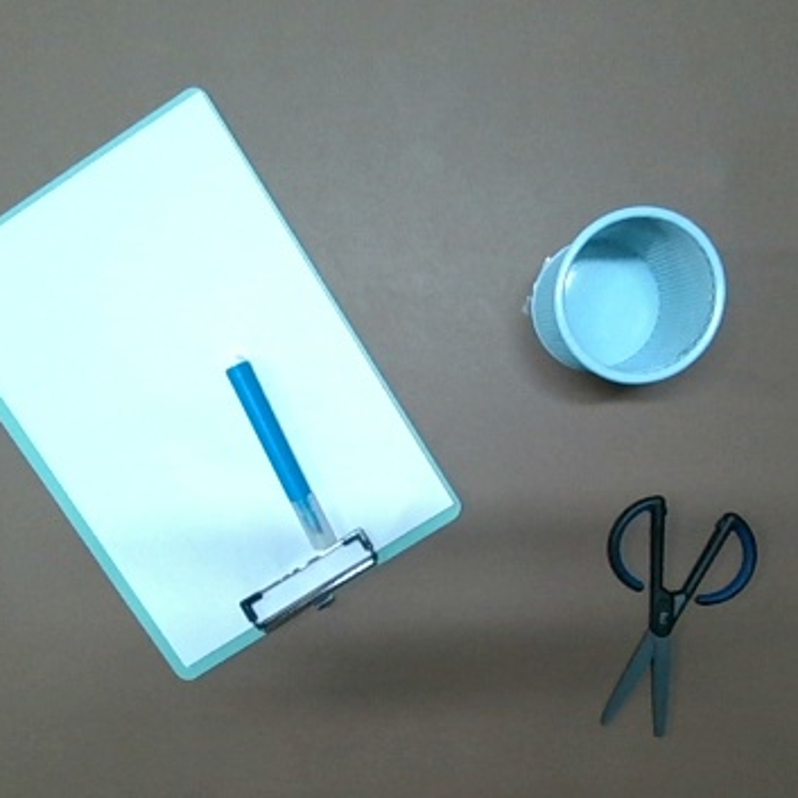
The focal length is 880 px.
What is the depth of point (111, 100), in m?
0.529
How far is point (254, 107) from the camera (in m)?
0.531
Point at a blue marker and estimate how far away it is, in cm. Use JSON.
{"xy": [243, 378], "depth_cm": 53.9}
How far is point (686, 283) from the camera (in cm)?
49.3
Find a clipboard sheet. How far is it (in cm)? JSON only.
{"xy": [98, 313], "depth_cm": 54.8}
